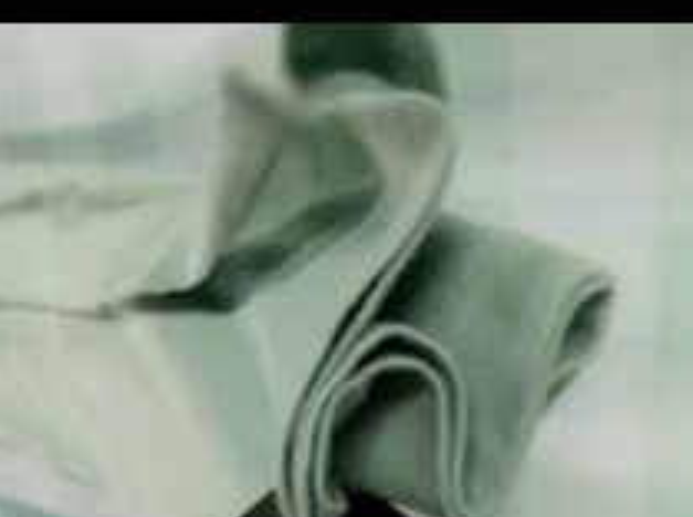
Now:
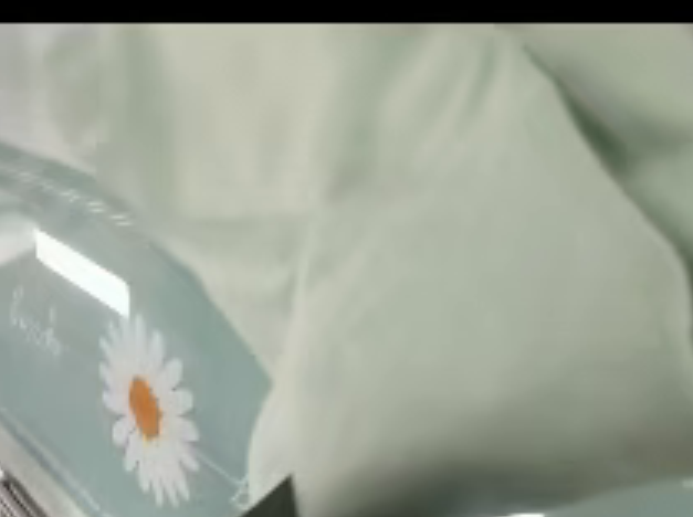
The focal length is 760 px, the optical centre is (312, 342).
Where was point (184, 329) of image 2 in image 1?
out of view
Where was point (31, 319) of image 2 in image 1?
out of view
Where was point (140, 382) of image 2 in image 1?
out of view
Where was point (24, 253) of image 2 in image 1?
out of view
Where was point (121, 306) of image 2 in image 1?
out of view
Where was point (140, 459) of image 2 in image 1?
out of view
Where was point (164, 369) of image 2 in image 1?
out of view
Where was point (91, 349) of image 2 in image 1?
out of view
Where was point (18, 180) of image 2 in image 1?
out of view
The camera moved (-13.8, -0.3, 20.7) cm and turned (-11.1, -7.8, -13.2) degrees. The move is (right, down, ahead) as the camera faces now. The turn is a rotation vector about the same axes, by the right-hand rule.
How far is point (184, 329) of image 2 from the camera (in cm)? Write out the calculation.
Same point in image 1: out of view, so can't triangulate
Depth ≈ 42.0 cm
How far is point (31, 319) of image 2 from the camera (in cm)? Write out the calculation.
Same point in image 1: out of view, so can't triangulate
Depth ≈ 61.0 cm
